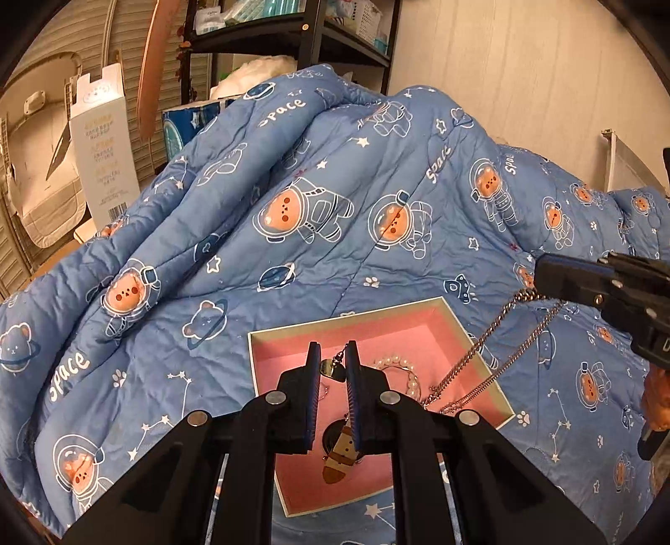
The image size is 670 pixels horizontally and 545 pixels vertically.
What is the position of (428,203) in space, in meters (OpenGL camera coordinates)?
(0.133, 0.111, -0.334)

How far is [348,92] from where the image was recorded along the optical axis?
54.0 centimetres

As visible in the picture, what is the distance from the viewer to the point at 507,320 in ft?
1.010

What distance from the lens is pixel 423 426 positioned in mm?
64

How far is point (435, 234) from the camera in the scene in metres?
0.358

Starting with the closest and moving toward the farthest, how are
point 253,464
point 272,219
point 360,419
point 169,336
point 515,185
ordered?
1. point 253,464
2. point 360,419
3. point 169,336
4. point 272,219
5. point 515,185

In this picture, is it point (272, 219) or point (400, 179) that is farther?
point (400, 179)

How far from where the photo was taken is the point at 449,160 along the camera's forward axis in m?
0.330

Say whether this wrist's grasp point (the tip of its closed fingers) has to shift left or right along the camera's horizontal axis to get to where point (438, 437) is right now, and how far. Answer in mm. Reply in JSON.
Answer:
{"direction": "right", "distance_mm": 32}

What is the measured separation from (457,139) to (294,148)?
247 millimetres

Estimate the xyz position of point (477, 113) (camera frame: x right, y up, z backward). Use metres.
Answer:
(0.678, 0.800, -0.883)

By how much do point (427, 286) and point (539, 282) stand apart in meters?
0.237

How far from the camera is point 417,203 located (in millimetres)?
326

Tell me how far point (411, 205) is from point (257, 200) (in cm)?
20.8

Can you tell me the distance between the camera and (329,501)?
147 millimetres

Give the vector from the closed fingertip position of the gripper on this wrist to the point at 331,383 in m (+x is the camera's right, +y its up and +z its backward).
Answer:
(-0.003, -0.060, -0.098)

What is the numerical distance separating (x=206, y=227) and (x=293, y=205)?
100mm

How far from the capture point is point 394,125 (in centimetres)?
28.0

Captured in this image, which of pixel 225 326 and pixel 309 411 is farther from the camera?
pixel 225 326

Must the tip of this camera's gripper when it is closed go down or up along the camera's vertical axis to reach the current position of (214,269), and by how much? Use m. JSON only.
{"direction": "up", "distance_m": 0.050}

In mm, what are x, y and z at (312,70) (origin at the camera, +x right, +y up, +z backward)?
(-42, 397, -360)

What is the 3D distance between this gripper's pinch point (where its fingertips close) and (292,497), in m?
0.139

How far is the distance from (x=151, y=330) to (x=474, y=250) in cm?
46.5

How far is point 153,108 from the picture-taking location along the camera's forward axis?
47.7 centimetres

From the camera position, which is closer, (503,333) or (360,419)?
(360,419)

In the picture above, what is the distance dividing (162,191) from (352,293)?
28.9 centimetres

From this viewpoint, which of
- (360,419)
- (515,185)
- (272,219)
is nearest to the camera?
(360,419)
